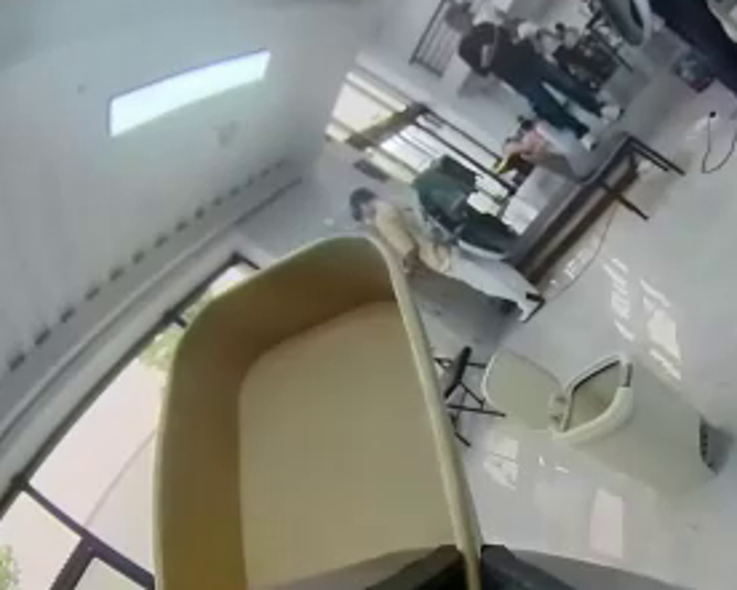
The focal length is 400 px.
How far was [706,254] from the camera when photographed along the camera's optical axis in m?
1.266

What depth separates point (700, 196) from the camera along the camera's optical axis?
152.4 centimetres

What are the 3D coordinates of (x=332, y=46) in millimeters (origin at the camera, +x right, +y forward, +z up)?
(-409, 3547, 2257)

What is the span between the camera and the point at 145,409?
2863 millimetres

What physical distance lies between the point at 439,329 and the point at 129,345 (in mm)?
2454

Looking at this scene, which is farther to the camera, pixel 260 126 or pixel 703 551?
pixel 260 126

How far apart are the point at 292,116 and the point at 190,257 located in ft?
5.363

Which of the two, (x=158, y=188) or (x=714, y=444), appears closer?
(x=714, y=444)

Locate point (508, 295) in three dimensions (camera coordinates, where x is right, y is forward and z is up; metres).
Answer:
(1.062, 2.967, 0.013)

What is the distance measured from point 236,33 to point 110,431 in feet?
9.045

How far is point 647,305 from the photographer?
1497mm

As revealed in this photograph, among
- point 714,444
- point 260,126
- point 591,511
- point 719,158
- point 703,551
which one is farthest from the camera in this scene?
point 260,126

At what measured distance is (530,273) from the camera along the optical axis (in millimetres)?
3480

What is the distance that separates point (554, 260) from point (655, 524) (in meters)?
2.715

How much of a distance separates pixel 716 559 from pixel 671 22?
2.130 metres

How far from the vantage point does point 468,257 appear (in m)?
2.987

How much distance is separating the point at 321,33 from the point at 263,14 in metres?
0.835

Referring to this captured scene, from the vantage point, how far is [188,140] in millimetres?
2862

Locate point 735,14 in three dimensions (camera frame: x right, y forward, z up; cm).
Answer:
(184.7, 142.1, 165.1)

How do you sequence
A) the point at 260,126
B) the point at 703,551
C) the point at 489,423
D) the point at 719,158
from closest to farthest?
the point at 703,551
the point at 719,158
the point at 489,423
the point at 260,126

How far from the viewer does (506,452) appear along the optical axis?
2.008m

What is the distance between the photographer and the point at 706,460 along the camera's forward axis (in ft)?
2.379

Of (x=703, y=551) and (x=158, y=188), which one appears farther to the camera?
(x=158, y=188)
